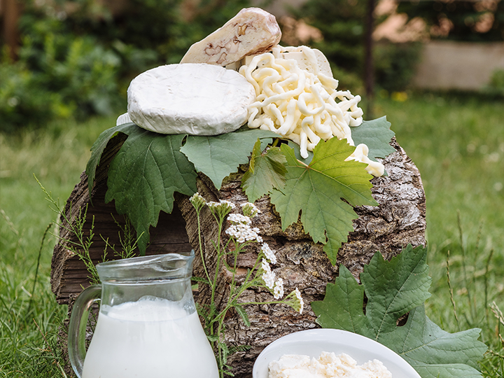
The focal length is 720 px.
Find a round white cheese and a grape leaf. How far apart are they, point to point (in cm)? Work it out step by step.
Round white cheese: at (190, 99), depth ~ 68.4 cm
Grape leaf: at (394, 304), depth ~ 68.6 cm
Offset in the image plane ~ 27.5 cm
Depth offset = 68.6 - 68.4 = 0.2 cm
Total distance = sqrt(offset in the image plane**2 + depth offset**2) = sqrt(27.5**2 + 0.2**2) = 27.5 cm
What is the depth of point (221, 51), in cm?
73.5
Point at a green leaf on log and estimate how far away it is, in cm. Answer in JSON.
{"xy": [323, 192], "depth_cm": 66.6}
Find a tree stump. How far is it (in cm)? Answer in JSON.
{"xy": [286, 246], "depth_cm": 66.5}
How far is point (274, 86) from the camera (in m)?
0.709
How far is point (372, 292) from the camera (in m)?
0.686
